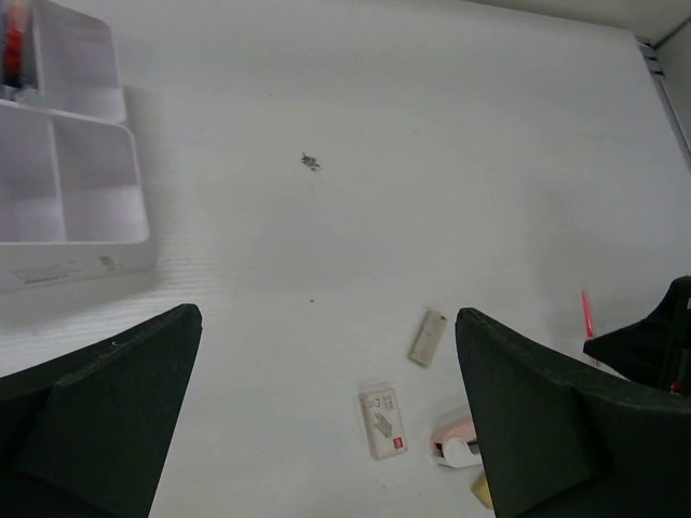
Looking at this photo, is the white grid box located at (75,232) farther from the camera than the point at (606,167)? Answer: no
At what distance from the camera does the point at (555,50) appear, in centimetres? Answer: I'd say 62.2 cm.
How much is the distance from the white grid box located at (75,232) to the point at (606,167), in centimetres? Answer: 64.4 cm
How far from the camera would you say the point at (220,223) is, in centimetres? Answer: The depth is 38.5 cm.
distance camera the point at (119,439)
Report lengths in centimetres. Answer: About 9.7 cm.
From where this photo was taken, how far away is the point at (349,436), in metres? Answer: Its depth is about 0.368 m.
